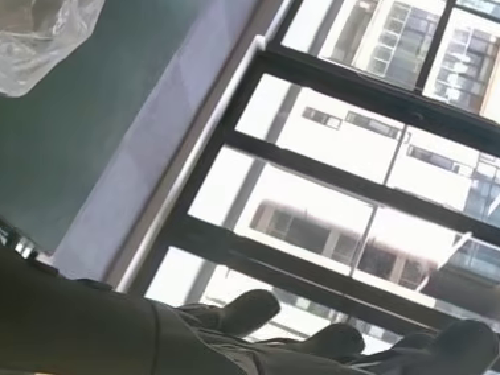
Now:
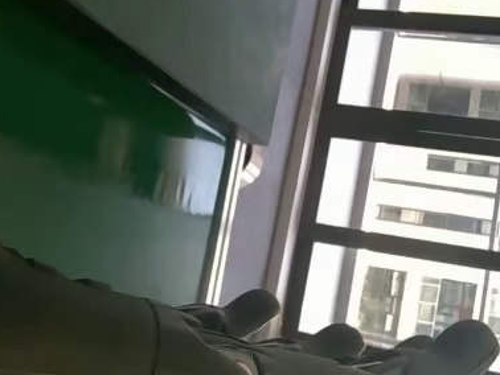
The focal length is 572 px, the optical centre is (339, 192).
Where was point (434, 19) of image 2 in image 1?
[305, 161]
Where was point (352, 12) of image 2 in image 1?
[228, 132]
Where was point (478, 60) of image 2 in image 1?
[340, 207]
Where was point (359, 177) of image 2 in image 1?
[190, 296]
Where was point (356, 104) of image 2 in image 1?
[206, 220]
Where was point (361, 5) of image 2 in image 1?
[239, 128]
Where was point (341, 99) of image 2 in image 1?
[193, 211]
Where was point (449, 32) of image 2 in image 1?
[315, 177]
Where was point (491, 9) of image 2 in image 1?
[359, 168]
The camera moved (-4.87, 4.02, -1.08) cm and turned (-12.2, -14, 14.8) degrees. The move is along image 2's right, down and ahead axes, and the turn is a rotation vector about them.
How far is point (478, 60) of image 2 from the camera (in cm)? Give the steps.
Same point in image 1: (340, 207)
Lens distortion: small
With the camera's turn undone = (340, 207) rotated by (12.2, 14, -14.8) degrees = (471, 64)
Disparity in x = 471 − 478 = -7 px, too small to triangulate
Depth by eye ≈ 216.0 cm
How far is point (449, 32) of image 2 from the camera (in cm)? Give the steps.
Same point in image 1: (315, 177)
Lens distortion: small
With the camera's turn undone = (315, 177) rotated by (12.2, 14, -14.8) degrees = (437, 40)
Disparity in x = 437 − 449 = -12 px
Pixels from centre = 437 − 339 = 98 px
Depth = (focal length × move right − pixels from centre × move ahead) / disparity = (572 × (-4.87) − 98 × (-1.08)) / (-12) = (-2785.64 − (-105.84)) / (-12) = -2679.8 / (-12) = 223.3 cm
